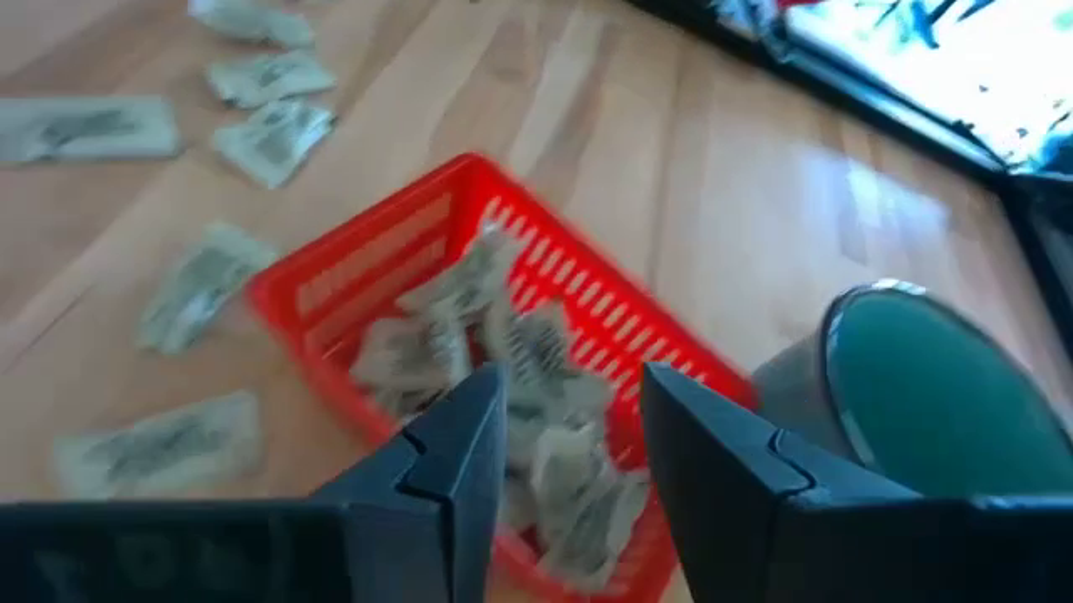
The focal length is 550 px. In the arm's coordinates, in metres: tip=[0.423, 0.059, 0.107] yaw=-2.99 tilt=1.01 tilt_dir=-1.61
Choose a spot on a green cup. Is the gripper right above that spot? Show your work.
Green cup: at (899, 387)
Going straight down, the gripper lands at: (468, 526)
Gap right in the image: about 0.166 m
Gap up in the image: about 0.054 m
Image right, in the arm's axes = (cos(yaw), sin(yaw)) = (cos(-2.99), sin(-2.99)) = (-0.989, -0.151)
Image up, in the arm's axes = (-sin(yaw), cos(yaw)) = (0.151, -0.989)
Move = gap right * image right + gap up * image up = 0.166 * (-0.989, -0.151) + 0.054 * (0.151, -0.989) = (-0.156, -0.078) m
New position = tip + move = (0.423, 0.059) + (-0.156, -0.078) = (0.267, -0.019) m
Length of the move = sqrt((-0.156)^2 + (-0.078)^2) = 0.174 m
Lined up (within 0.02 m)? 0.174 >= 0.02, so no
